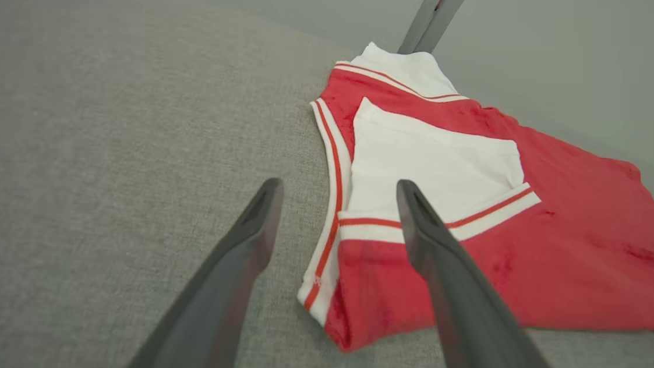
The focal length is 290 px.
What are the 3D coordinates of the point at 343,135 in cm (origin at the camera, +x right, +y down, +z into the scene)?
(1.3, -3.5, 20.2)

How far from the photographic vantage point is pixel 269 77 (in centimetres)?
23.3

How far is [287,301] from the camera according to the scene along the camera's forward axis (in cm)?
13.2

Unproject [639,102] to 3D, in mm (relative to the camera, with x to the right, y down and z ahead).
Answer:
(827, -215, 675)

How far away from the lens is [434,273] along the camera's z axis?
7.4cm

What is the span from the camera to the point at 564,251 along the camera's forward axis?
0.20 metres

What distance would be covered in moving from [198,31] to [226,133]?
0.14 metres

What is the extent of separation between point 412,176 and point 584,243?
0.16m

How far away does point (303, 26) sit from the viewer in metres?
0.60

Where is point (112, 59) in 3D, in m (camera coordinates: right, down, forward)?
(-0.153, -0.089, 0.195)

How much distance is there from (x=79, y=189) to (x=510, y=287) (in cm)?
23.8

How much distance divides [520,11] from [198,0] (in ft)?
2.03

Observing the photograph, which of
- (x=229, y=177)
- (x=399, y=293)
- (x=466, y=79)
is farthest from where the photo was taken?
(x=466, y=79)

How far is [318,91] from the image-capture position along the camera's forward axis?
0.791ft

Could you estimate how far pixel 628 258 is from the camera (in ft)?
0.75

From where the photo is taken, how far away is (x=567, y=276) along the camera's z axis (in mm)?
180

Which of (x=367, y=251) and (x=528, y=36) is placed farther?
(x=528, y=36)

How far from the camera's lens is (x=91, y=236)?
124 millimetres

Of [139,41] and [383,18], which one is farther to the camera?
[383,18]

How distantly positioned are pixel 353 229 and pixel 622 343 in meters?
0.20

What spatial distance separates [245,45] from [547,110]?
0.81 metres

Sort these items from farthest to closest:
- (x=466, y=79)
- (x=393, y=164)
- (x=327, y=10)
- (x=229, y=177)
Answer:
1. (x=466, y=79)
2. (x=327, y=10)
3. (x=393, y=164)
4. (x=229, y=177)

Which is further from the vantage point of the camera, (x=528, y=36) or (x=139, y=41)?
(x=528, y=36)
